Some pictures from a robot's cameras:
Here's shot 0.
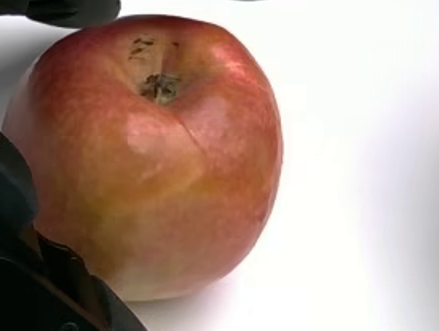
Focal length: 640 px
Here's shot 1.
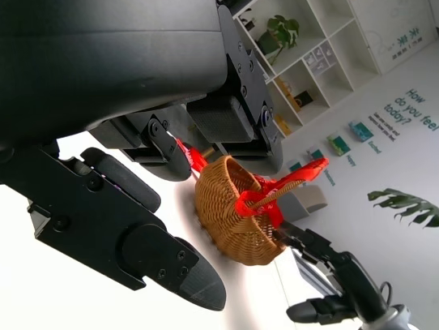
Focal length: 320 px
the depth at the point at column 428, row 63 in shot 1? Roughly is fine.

3381 mm

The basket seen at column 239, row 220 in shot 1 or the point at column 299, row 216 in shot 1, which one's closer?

The basket seen at column 239, row 220 in shot 1

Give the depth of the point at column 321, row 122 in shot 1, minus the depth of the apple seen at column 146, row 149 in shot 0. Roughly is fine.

3685 mm

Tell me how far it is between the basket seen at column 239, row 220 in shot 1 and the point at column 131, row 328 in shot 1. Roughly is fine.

236 mm

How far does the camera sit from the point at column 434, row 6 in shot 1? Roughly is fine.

3331 mm

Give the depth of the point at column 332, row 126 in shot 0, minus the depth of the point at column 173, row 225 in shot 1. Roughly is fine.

-235 mm

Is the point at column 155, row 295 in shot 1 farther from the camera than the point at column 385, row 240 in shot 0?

Yes

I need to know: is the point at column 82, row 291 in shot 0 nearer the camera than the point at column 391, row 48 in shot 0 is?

Yes

